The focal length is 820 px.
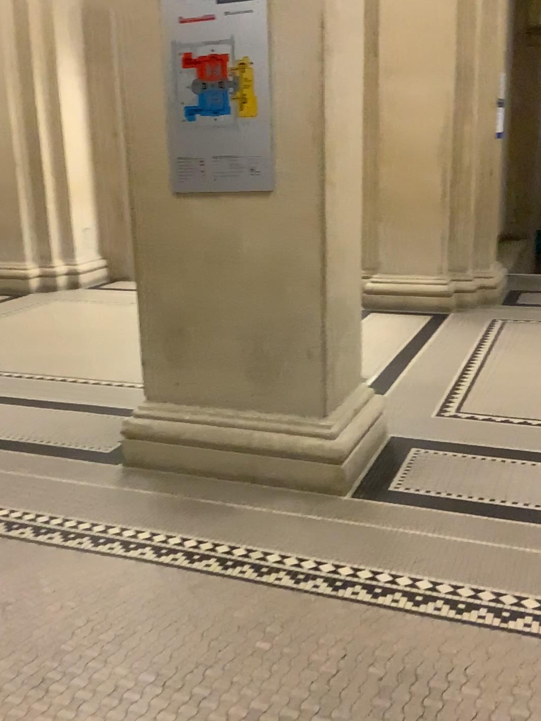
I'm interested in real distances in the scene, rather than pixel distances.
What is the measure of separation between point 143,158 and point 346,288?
1.01 m

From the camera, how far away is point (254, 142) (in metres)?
3.05

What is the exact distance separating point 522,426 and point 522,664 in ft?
6.03

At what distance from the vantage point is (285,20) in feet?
9.49

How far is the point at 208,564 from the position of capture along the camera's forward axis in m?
2.70

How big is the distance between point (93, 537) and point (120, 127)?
5.30ft

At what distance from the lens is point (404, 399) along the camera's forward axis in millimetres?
4316

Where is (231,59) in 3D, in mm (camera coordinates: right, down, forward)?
(-143, -1114, 2993)

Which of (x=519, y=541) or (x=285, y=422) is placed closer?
(x=519, y=541)

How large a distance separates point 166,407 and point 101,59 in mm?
1468

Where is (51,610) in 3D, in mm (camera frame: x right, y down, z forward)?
(-661, 755, 2443)

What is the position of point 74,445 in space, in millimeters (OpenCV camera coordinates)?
(-922, 402, 3807)

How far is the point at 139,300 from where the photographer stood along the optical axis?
3396 millimetres

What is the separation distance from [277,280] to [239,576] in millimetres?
1144

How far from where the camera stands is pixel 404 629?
7.66 ft

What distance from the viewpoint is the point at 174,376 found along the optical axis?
11.3 feet

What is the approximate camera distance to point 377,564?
2.69 m

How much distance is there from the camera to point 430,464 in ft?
11.5

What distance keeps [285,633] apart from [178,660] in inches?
12.5
